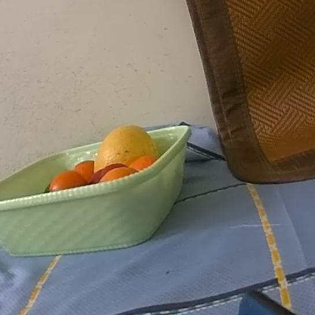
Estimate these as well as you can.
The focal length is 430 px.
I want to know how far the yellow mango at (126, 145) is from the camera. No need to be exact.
38 centimetres
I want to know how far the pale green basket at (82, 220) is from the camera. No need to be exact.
30 centimetres
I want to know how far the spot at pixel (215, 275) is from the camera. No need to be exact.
24 centimetres
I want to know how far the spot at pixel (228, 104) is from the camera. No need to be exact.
47 centimetres
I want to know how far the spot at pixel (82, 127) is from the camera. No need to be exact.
49 centimetres
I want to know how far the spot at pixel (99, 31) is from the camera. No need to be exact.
46 centimetres
